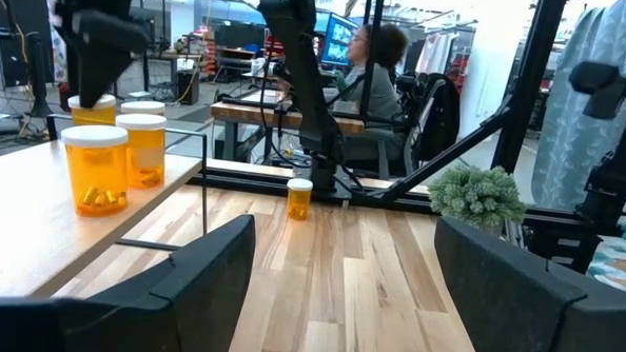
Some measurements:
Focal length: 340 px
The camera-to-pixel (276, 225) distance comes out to 58.7 cm.
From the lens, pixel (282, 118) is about 161.6 cm away.
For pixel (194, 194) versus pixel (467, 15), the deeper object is pixel (467, 15).
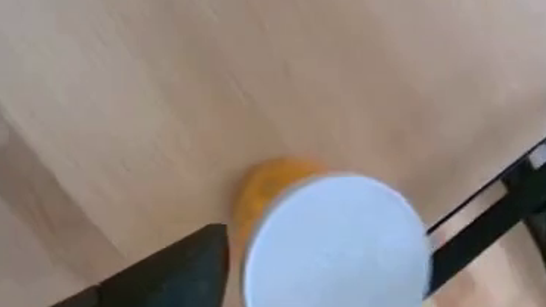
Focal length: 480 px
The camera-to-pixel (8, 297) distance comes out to 29.9 cm.
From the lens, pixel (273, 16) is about 16.2 cm away.
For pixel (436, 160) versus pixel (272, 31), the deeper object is pixel (436, 160).
